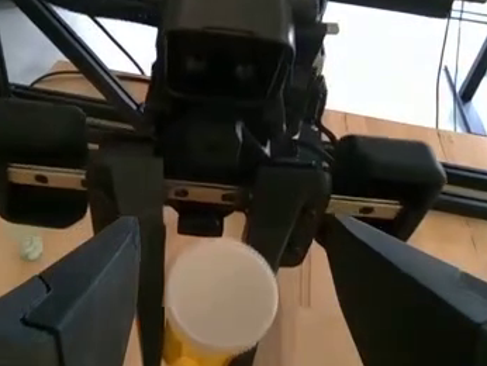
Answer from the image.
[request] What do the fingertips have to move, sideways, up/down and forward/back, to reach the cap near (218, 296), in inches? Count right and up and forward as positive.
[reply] -0.2, -0.4, -0.4
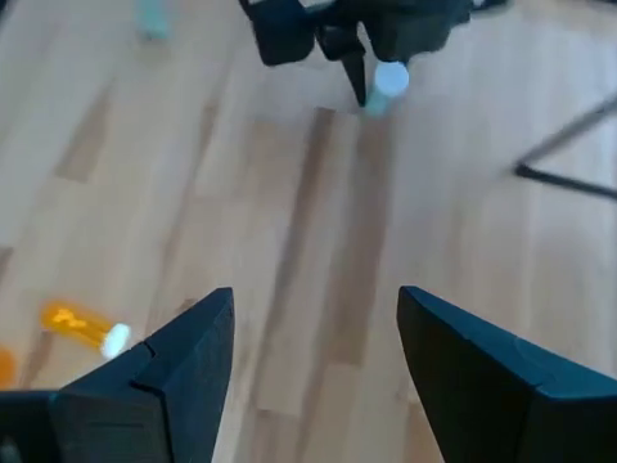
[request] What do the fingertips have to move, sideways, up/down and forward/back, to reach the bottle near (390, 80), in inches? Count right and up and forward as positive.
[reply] 2.9, 2.1, 10.5
